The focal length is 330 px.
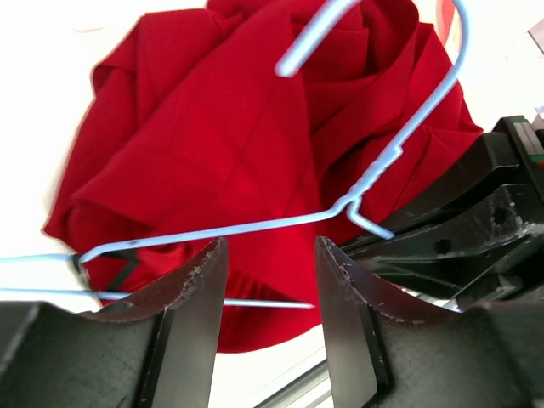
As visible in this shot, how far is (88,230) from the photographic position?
222 millimetres

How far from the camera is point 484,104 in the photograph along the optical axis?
41.7 centimetres

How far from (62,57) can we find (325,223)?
0.745 feet

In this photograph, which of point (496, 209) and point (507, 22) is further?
point (507, 22)

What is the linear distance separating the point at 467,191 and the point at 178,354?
0.493 ft

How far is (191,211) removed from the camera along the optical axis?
208 mm

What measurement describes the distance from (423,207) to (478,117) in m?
0.312

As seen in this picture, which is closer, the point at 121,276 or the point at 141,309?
the point at 141,309

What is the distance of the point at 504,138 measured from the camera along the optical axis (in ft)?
0.503

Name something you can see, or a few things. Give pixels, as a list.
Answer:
- skirt [212,127]

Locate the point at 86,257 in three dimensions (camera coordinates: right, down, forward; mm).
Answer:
(-127, 34, 223)

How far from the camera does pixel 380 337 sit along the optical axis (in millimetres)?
62

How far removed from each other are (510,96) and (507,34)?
0.277ft

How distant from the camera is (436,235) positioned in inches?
6.71

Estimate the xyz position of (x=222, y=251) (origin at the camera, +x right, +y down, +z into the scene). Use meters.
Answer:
(-0.021, 0.018, 0.134)

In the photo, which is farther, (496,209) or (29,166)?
(29,166)

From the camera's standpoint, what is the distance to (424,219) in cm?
18.0

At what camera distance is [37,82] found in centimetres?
23.2
